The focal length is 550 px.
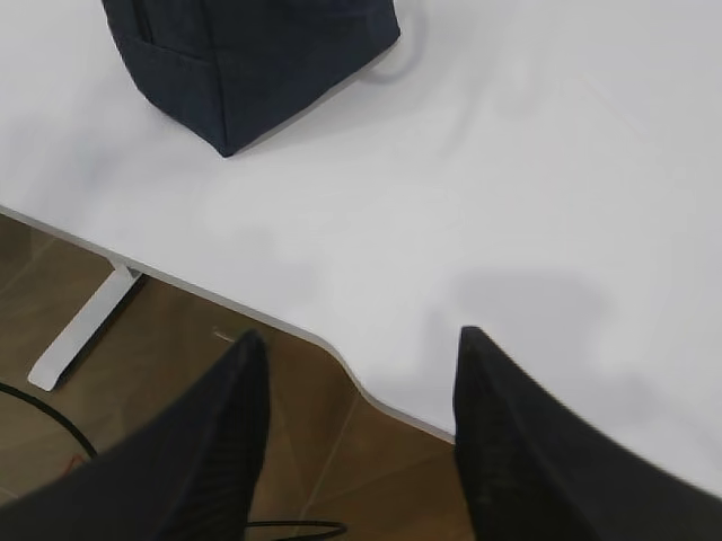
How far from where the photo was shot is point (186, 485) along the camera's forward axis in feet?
0.217

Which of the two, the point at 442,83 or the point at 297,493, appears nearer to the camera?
the point at 442,83

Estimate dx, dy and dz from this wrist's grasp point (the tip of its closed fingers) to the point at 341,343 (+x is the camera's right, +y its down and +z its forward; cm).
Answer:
(-1.4, 3.8, 25.4)

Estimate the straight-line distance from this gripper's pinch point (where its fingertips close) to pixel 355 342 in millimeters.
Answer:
257

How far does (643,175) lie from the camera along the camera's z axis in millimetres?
457

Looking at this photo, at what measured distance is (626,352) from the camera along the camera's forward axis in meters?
0.368

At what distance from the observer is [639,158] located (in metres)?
0.468

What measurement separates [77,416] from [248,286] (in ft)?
2.932

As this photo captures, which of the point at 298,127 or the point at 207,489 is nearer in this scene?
the point at 207,489

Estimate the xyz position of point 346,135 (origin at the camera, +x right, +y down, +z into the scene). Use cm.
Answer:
(-1.5, -10.1, 49.0)

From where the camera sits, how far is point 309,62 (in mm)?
453

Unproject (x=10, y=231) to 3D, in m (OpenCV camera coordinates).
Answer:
(-0.858, -0.045, 1.358)

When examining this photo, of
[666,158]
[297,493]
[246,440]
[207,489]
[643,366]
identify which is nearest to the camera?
[207,489]

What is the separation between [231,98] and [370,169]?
0.124 m

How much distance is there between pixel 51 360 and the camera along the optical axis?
3.696ft

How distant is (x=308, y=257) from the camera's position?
415mm

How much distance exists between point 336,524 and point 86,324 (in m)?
0.654

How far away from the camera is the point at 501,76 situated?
1.746ft

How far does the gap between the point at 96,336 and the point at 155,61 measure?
89.8 centimetres

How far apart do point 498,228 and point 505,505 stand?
358 millimetres

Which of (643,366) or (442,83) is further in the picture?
(442,83)

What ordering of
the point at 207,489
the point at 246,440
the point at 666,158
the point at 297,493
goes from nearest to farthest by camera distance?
the point at 207,489 < the point at 246,440 < the point at 666,158 < the point at 297,493

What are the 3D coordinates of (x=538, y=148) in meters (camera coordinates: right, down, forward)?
(0.150, -0.088, 0.477)

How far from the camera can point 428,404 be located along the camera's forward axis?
1.150 feet

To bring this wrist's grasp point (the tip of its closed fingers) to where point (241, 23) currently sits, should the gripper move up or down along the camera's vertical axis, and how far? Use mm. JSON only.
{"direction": "up", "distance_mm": 186}

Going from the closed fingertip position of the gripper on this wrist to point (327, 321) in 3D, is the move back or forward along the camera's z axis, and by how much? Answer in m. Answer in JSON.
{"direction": "forward", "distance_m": 0.262}

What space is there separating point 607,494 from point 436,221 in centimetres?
37.4
